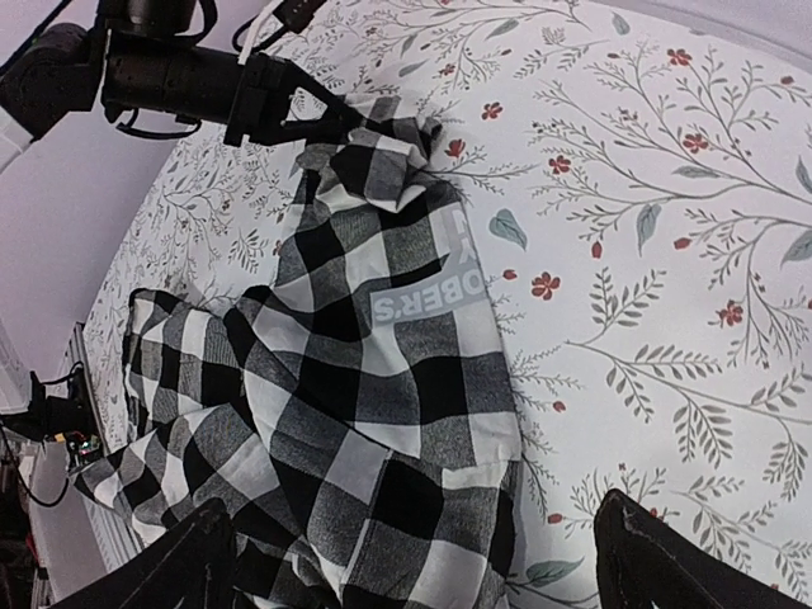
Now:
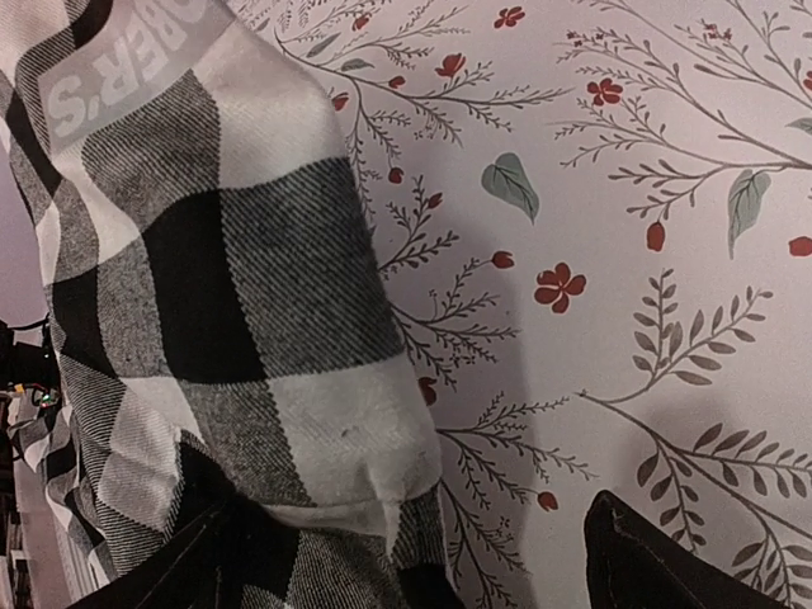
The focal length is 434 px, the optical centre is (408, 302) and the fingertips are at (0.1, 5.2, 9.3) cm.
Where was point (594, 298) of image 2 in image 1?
[566, 289]
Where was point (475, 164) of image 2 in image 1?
[483, 217]
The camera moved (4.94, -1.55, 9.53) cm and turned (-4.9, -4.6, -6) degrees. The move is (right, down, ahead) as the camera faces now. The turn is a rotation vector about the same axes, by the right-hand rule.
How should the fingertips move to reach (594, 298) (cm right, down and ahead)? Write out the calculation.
Match in image 1: (566, 289)
Lens distortion: small
With the camera's turn undone = (566, 289) rotated by (4.9, 4.6, 6) degrees = (610, 270)
Disparity in y = 270 - 298 = -28 px
Pixels from centre = 270 - 302 = -32 px
Depth = (focal length · move down - pixels from centre · move ahead) / disparity = (434 · (-1.55) - (-32) · 9.53) / (-28) = (-672.7 - (-304.96)) / (-28) = -367.74 / (-28) = 13.1 cm
Right of the camera ≈ 6.0 cm
Down from the camera ≈ -0.1 cm
From the fingertips = (right, down, depth) - fingertips = (6.0, -0.1, 13.1) - (0.1, 5.2, 9.3) = (5.9, -5.3, 3.8) cm
Would the fingertips close on that exact spot? no
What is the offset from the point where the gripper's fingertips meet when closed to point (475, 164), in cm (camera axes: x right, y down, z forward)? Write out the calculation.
Match in image 1: (483, 217)
Lens distortion: small
With the camera's turn undone = (483, 217) rotated by (4.9, 4.6, 6) degrees = (532, 186)
Disparity in x = 532 - 475 = 57 px
Pixels from centre = 532 - 408 = 124 px
Depth = (focal length · move right - pixels from centre · move ahead) / disparity = (434 · 4.94 - 124 · 9.53) / 57 = (2143.96 - 1181.72) / 57 = 962.24 / 57 = 16.9 cm
Right of the camera ≈ 2.7 cm
Down from the camera ≈ -5.6 cm
From the fingertips = (right, down, depth) - fingertips = (2.7, -5.6, 16.9) - (0.1, 5.2, 9.3) = (2.6, -10.8, 7.6) cm
Would the fingertips close on that exact spot? no
